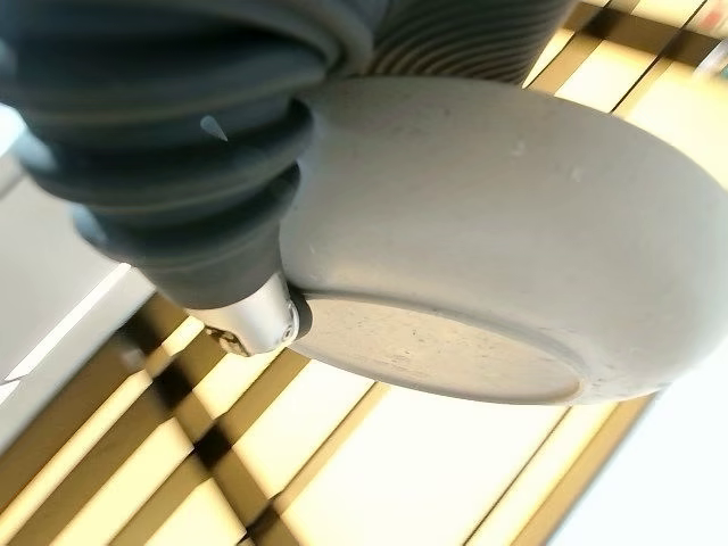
Which has more distance from the camera: the surface at (465, 314) or the surface at (510, 130)?
The surface at (465, 314)

Determine whether the surface at (454, 307) is positioned at a distance of less than 2.9 inches from the camera. Yes or no?
No

camera-to-surface at (333, 270) minus camera-to-surface at (486, 123)?
Approx. 1.1 inches

Tell me the distance from the viewpoint to the surface at (286, 191).
Approx. 3.3 inches

Find the depth of the surface at (484, 22).
Approx. 2.8 inches

